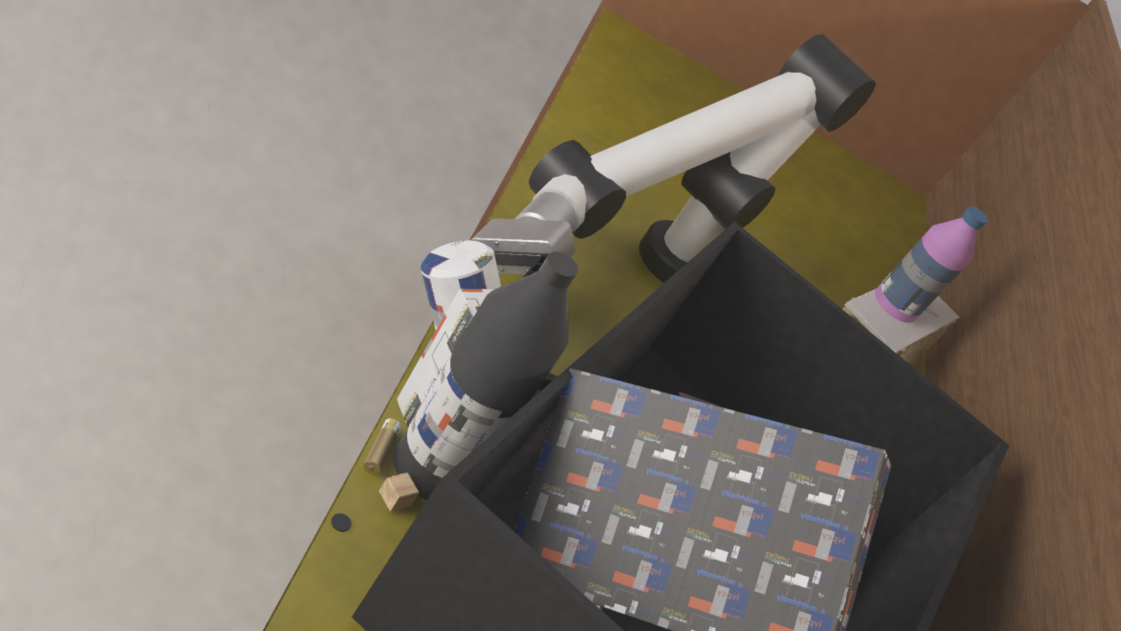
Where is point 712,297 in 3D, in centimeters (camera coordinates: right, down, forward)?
(18.5, -2.2, 146.3)

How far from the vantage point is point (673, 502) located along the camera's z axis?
3.399 feet

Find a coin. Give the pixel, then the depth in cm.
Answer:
(341, 522), 115.3 cm

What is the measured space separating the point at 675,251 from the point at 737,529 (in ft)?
2.271

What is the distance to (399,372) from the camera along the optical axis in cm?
228.9

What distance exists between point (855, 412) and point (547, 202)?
1.449 ft

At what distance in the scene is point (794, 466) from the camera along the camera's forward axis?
1.012 meters

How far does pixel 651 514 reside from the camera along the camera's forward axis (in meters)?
1.039

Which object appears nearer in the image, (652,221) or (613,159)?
(613,159)

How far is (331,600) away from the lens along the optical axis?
3.589 feet

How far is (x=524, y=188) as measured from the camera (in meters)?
1.661

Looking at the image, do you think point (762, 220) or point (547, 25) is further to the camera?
point (547, 25)

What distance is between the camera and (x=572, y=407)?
109.7cm

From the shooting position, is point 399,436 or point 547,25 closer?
point 399,436

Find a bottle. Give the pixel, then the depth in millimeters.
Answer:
(930, 266), 1606 millimeters

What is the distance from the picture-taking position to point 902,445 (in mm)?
1413

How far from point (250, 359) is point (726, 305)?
102.5 cm

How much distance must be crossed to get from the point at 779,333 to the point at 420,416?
47.7cm

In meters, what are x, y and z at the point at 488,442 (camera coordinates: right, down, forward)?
(-0.060, 0.106, 1.004)
